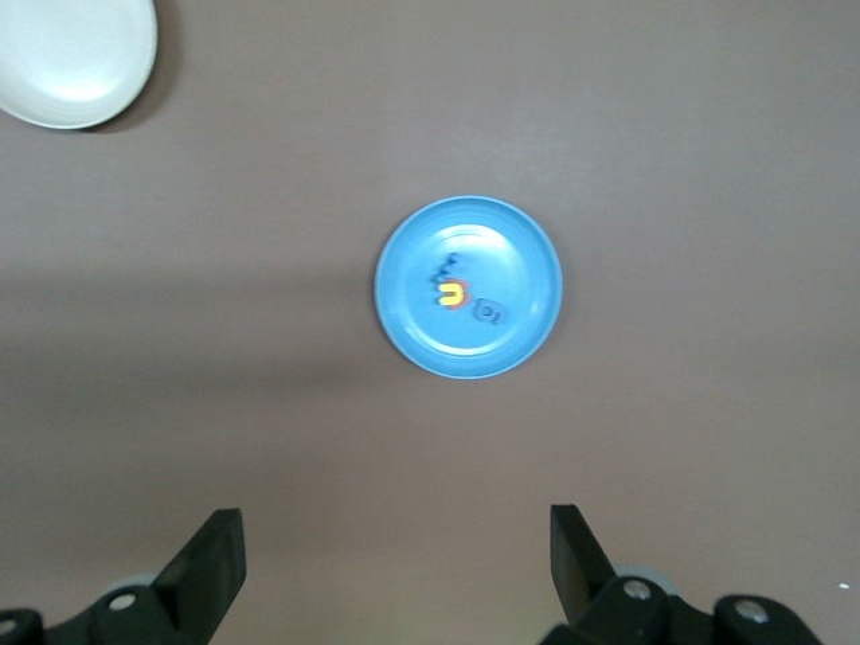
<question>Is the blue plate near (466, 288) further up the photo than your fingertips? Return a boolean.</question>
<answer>True.</answer>
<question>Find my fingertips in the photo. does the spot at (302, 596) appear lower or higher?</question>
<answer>In the photo, the spot at (302, 596) appears lower than the fingertips.</answer>
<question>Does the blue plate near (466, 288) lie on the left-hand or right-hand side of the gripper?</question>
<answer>That's right.</answer>
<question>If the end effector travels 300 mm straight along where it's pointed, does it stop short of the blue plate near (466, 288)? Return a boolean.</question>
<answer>True</answer>
